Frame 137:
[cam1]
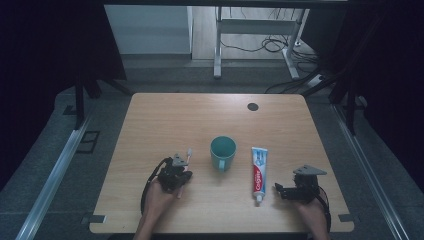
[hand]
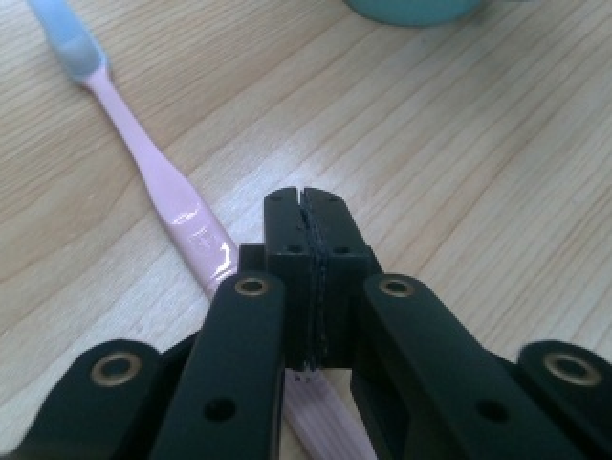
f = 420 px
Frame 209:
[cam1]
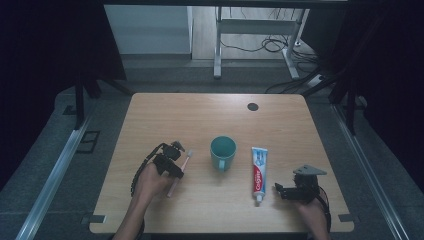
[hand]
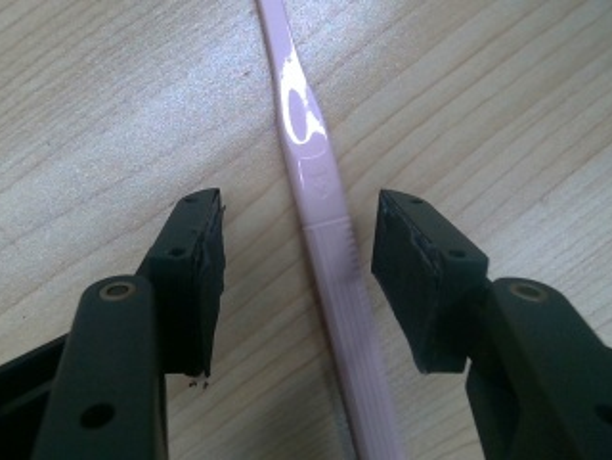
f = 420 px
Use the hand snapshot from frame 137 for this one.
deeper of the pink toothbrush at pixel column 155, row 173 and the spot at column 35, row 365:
The pink toothbrush at pixel column 155, row 173.
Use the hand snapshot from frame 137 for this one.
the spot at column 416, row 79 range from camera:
141 mm.
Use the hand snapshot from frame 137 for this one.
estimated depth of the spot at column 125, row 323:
100 mm.
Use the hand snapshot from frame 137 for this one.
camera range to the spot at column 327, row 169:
124 mm.
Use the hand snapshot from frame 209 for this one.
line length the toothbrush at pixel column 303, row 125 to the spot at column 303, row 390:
75 mm.
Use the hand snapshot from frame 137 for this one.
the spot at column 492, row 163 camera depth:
134 mm.
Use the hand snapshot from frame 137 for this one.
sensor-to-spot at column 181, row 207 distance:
111 mm.
